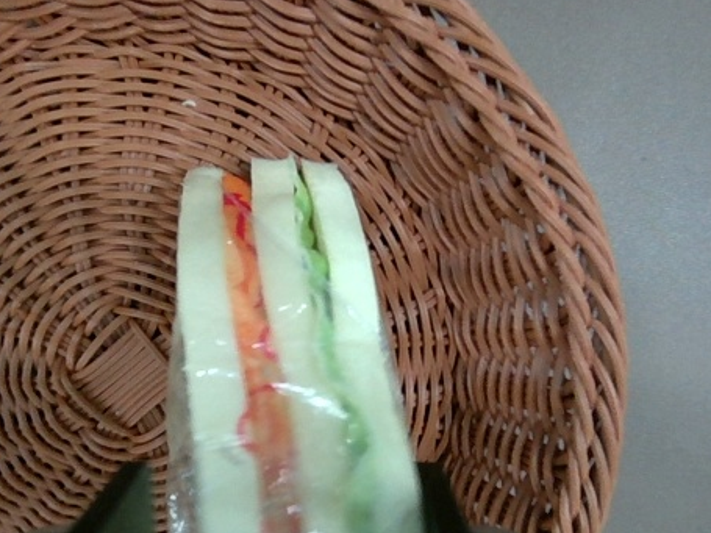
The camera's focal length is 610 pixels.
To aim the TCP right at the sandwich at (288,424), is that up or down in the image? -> Up
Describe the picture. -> A clear-wrapped sandwich with orange and green fillings is in or over a round brown wicker basket on a grey surface, with dark gripper tips at the bottom edge.
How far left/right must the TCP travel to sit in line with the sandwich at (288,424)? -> Right: 3 millimeters
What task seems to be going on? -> The gripper seems to be putting a wrapped sandwich into a basket or picking it up from there.
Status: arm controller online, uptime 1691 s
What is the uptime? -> 1691 s
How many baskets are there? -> There is one basket.
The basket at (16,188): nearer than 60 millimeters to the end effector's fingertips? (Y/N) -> N
